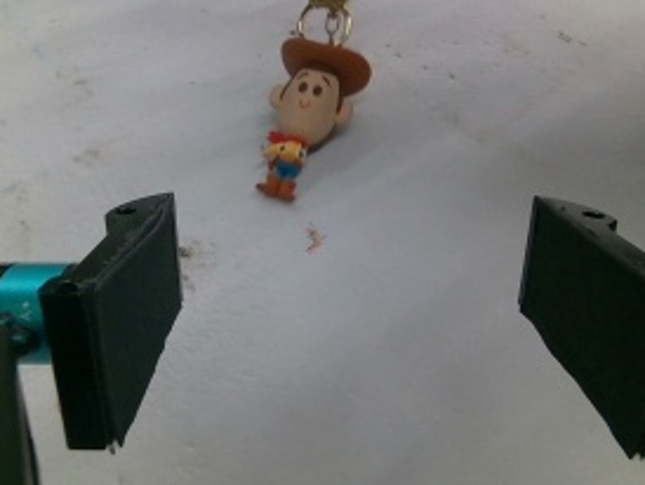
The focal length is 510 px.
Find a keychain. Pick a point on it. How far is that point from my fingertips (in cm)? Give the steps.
Where the fingertips would meet: pixel (345, 236), depth ≈ 11.4 cm
Keychain: pixel (328, 67), depth ≈ 21.6 cm
Ahead = object depth − fingertip depth = 21.6 − 11.4 = 10.2 cm
Right of the fingertips ≈ 0.2 cm
Down from the fingertips ≈ -6.5 cm
Distance = √(ahead² + right² + down²) = √(10.2² + 0.2² + (-6.5)²) = 12.1 cm
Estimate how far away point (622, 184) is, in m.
0.211
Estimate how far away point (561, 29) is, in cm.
28.8
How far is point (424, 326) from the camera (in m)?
0.171
